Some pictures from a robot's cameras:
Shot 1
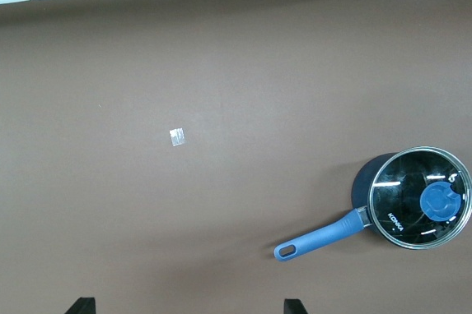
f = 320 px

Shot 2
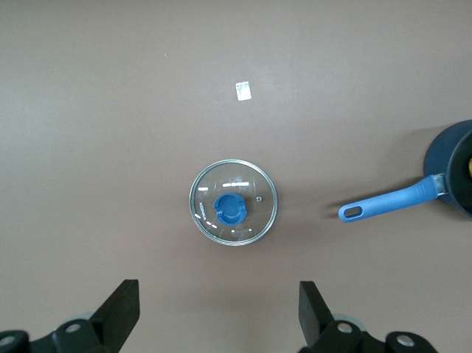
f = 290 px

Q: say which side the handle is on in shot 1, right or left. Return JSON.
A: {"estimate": "right"}
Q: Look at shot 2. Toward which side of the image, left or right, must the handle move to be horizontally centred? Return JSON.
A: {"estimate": "left"}
